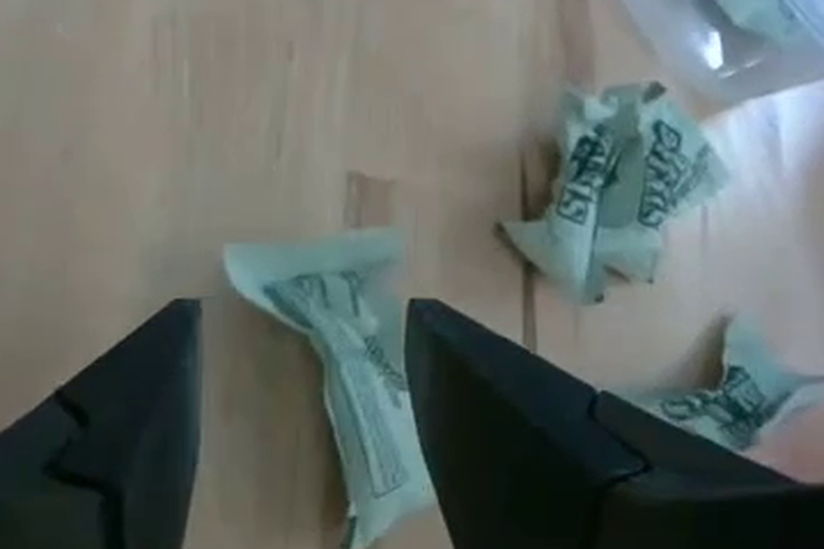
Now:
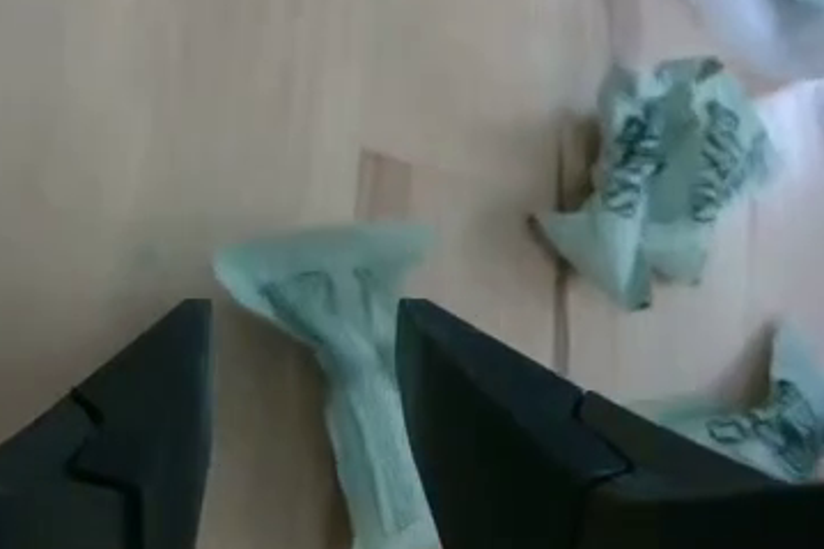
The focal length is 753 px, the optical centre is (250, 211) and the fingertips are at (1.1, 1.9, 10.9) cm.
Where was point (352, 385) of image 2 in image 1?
[344, 368]
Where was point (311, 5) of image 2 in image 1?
[298, 48]
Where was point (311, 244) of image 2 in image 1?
[305, 251]
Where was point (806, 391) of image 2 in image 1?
[754, 375]
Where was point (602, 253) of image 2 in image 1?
[560, 255]
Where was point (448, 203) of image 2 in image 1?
[424, 214]
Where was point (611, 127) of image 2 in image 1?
[567, 145]
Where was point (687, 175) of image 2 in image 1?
[636, 186]
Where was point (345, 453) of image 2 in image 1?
[340, 426]
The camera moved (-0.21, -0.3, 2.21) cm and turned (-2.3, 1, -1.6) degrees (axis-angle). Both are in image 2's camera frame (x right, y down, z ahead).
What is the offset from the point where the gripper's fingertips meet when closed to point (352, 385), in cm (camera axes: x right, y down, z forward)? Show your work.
Same point in image 1: (344, 368)
Lens distortion: small
Without the rotation = (344, 368) rotated by (2.3, -1, 1.6) degrees = (326, 339)
Parallax in y = 339 − 385 = -46 px
Pixels from centre = 339 − 211 = 128 px
Depth = (focal length × move down − pixels from centre × move ahead) / parallax = (753 × (-0.3) − 128 × 2.21) / (-46) = (-225.9 − 282.88) / (-46) = -508.78 / (-46) = 11.1 cm
Right of the camera = (x − centre x) × depth / focal length = (352 − 250) × 11.1 / 753 = 1.5 cm
Down from the camera = (y − centre y) × depth / focal length = (385 − 211) × 11.1 / 753 = 2.6 cm
Offset = (right, down, depth) − fingertips = (1.5, 2.6, 11.1) − (1.1, 1.9, 10.9) = (0.4, 0.7, 0.2) cm
Between the fingers? yes
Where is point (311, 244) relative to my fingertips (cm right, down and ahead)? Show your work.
Same point in image 1: (305, 251)
Lens distortion: small
Without the rotation = (305, 251) rotated by (2.3, -1, 1.6) degrees = (291, 222)
Parallax in y = 222 − 244 = -22 px
Pixels from centre = 222 − 211 = 11 px
Depth = (focal length × move down − pixels from centre × move ahead) / parallax = (753 × (-0.3) − 11 × 2.21) / (-22) = (-225.9 − 24.31) / (-22) = -250.21 / (-22) = 11.4 cm
Right of the camera = (x − centre x) × depth / focal length = (311 − 250) × 11.4 / 753 = 0.9 cm
Down from the camera = (y − centre y) × depth / focal length = (244 − 211) × 11.4 / 753 = 0.5 cm
Offset = (right, down, depth) − fingertips = (0.9, 0.5, 11.4) − (1.1, 1.9, 10.9) = (-0.2, -1.4, 0.5) cm
Between the fingers? maybe
